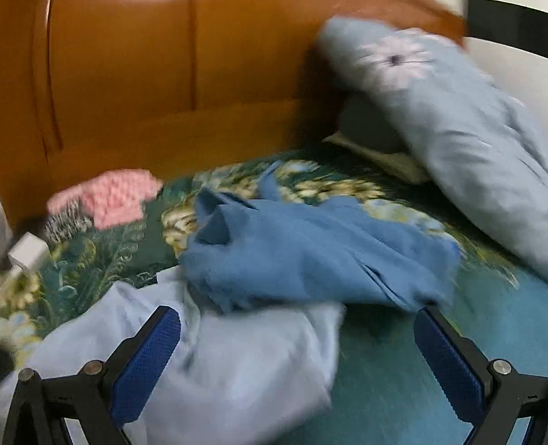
What depth does the camera see pixel (296, 302) at, in inches? around 8.7 inches
What depth does the camera see pixel (512, 106) at, in inches? around 18.0 inches
What depth does the camera see pixel (245, 106) at, in inches? around 20.9 inches
What depth does the camera see pixel (102, 63) at, in inches? around 13.4 inches
What depth does the camera see pixel (222, 103) at, in inches? around 19.8 inches
What depth does the camera see pixel (459, 110) at, in inches? around 14.6 inches
Estimate depth: pixel (270, 213). (in inches) around 8.7 inches
